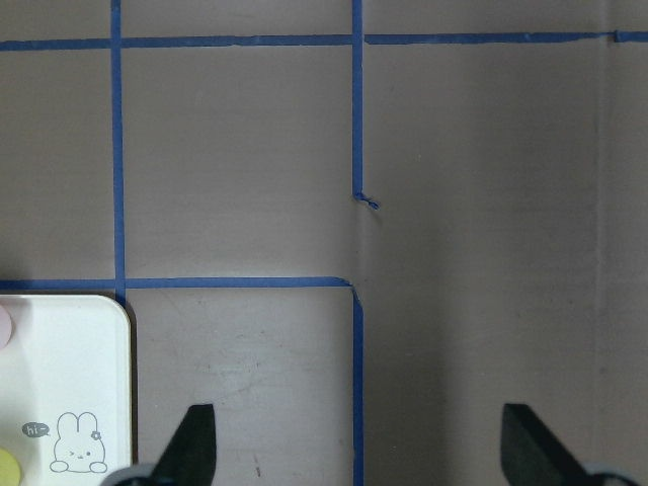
What depth does the camera see point (x=248, y=391) at? Round it. Answer: approx. 19 inches
Please tell me the depth of point (x=107, y=312) as seen from the camera. Round it. Answer: approx. 19 inches
What distance separates point (x=345, y=263) from the camera? Round it. Answer: approx. 19 inches
Is point (x=423, y=101) in excess of 8.8 inches from the lens? Answer yes or no. Answer: yes
Distance between point (x=345, y=263) and point (x=516, y=382) please
Round it. Answer: approx. 8 inches
